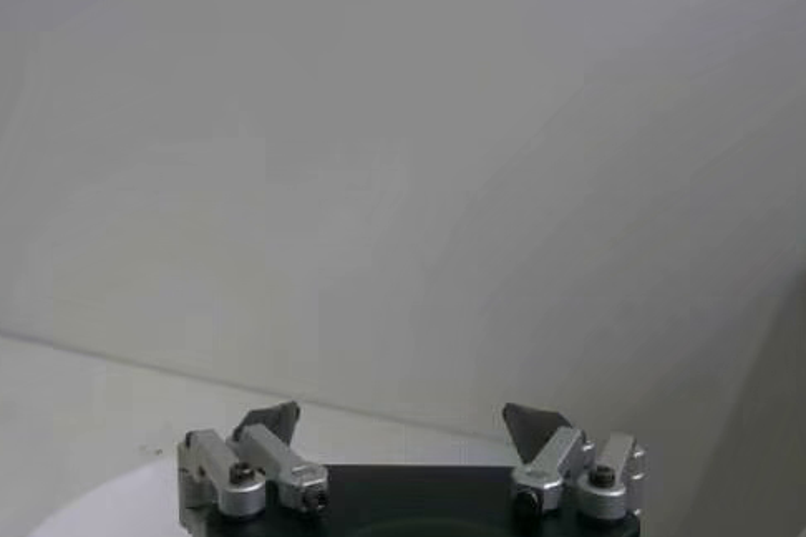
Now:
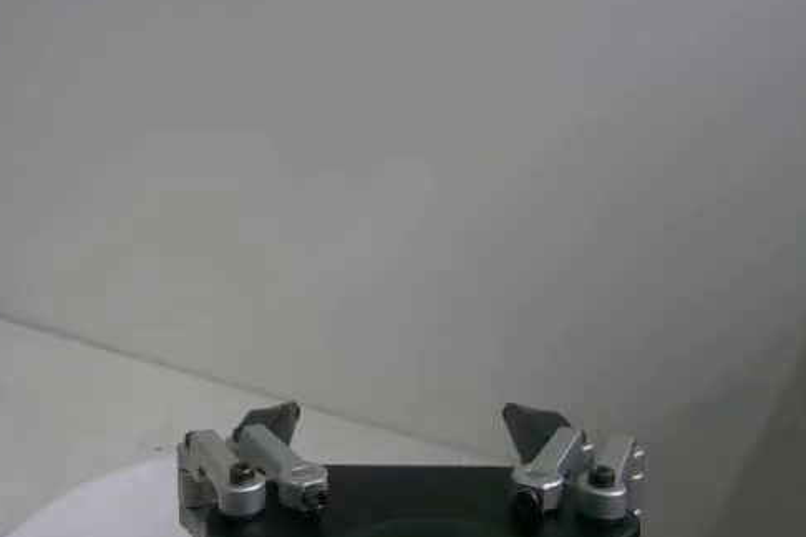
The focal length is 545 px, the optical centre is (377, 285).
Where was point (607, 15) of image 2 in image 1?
[573, 4]
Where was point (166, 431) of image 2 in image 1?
[165, 433]
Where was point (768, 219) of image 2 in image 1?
[739, 195]
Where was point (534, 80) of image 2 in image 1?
[505, 71]
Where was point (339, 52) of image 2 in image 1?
[311, 53]
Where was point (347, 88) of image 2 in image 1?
[322, 89]
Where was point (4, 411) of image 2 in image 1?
[4, 425]
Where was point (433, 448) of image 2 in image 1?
[427, 435]
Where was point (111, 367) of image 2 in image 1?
[107, 375]
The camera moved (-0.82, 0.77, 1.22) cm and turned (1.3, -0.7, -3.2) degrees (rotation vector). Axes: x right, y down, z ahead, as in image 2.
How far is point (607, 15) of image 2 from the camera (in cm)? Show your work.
In image 1: (573, 4)
Lens distortion: small
Corrected for the turn = (573, 4) rotated by (-1.3, 0.7, 3.2) degrees = (593, 30)
Parallax in y = 30 − 15 = 15 px
Pixels from centre = 30 − 285 = -255 px
Depth = (focal length × move down − pixels from centre × move ahead) / parallax = (545 × 0.77 − (-255) × 1.22) / 15 = (419.65 − (-311.1)) / 15 = 730.75 / 15 = 48.7 cm
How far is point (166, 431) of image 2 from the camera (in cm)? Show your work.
In image 1: (165, 433)
Lens distortion: small
Corrected for the turn = (165, 433) rotated by (-1.3, 0.7, 3.2) degrees = (163, 434)
Parallax in x = 163 − 166 = -3 px, too small to triangulate
Estimated depth ≈ 49.1 cm
